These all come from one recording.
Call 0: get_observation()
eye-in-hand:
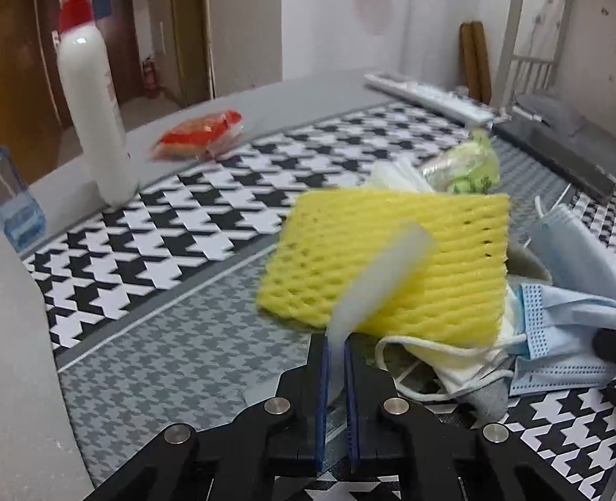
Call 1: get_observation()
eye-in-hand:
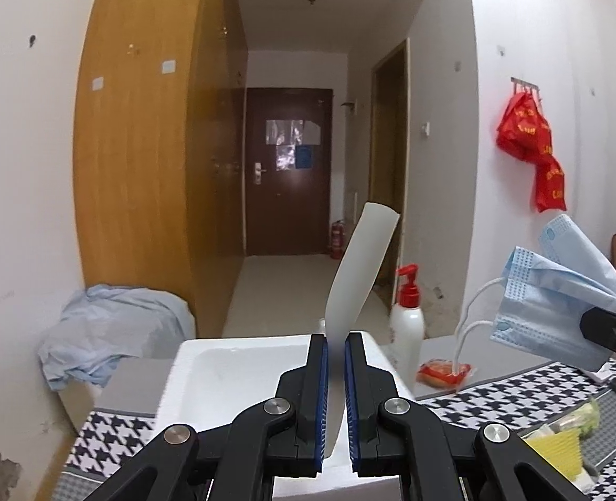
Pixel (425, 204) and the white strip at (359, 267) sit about 1862mm from each other.
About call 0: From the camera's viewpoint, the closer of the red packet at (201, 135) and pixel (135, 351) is pixel (135, 351).
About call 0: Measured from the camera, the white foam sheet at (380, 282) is 114mm away.
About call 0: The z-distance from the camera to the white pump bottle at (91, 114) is 174mm.
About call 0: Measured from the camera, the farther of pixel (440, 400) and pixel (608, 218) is pixel (608, 218).
